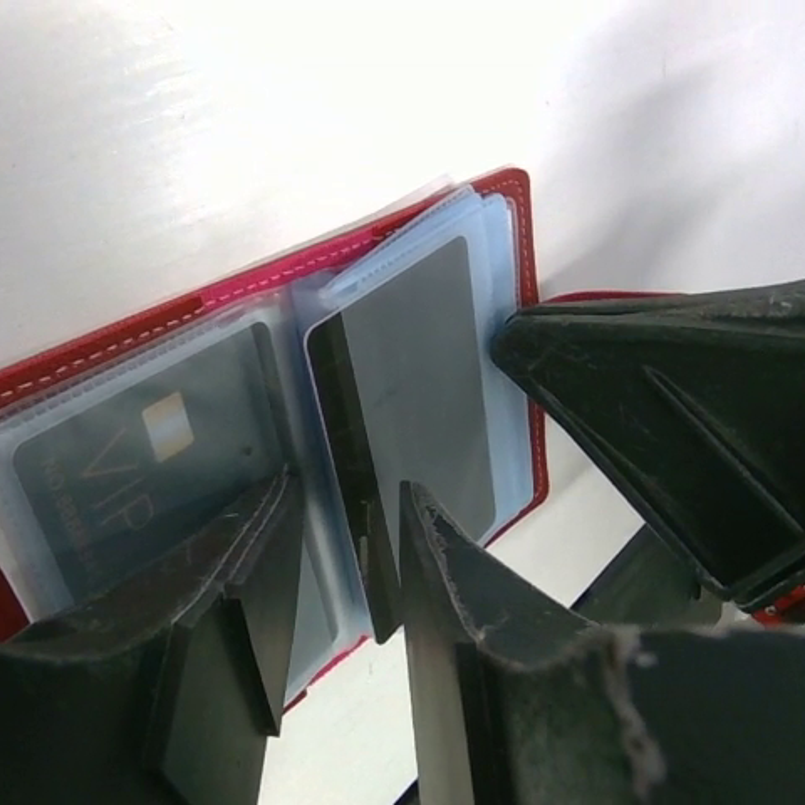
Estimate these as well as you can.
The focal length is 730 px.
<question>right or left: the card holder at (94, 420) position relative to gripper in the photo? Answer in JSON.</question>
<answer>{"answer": "left"}</answer>
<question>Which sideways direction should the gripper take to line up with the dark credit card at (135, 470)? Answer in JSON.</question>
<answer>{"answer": "left"}</answer>
